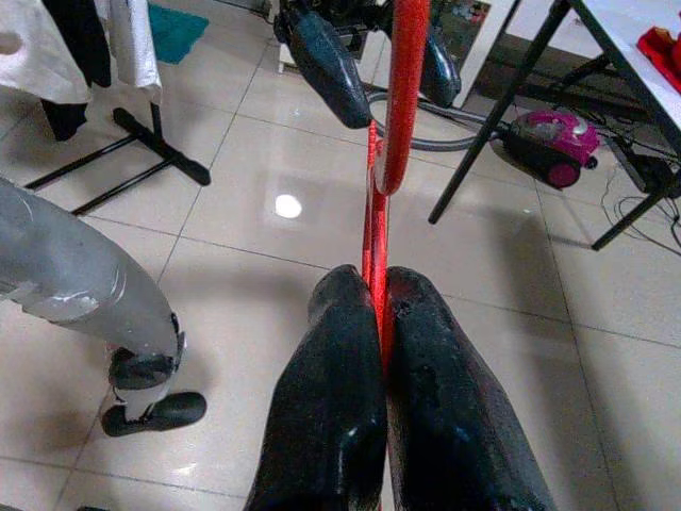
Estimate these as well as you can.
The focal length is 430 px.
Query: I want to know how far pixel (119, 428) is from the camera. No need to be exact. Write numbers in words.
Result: Seventy-five centimetres.
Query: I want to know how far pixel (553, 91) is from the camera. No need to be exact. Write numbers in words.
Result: Ninety-seven centimetres.
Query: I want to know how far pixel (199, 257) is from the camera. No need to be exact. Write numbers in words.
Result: One hundred seven centimetres.
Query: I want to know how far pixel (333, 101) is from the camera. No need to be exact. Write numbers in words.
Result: Seventeen centimetres.
